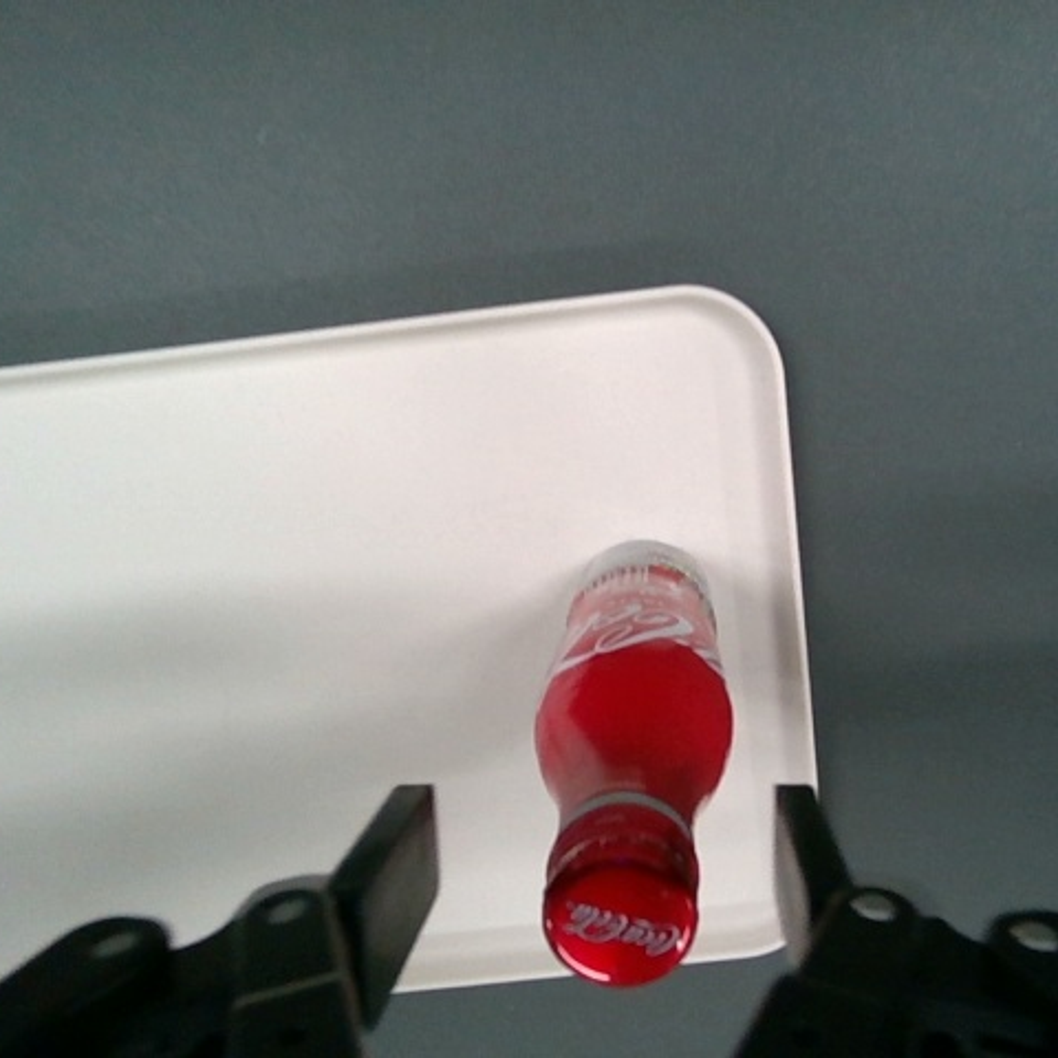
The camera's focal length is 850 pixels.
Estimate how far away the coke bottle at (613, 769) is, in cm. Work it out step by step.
True size ≈ 4.5 cm
Edge pixels: (541, 769), (724, 769)
Size in the image = 724 - 541 = 183 px
Distance = focal length * true size / size in the image = 850 * 4.5 / 183 = 20.9 cm
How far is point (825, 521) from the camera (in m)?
0.325
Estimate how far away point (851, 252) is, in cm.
30.5
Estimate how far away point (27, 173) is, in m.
0.296
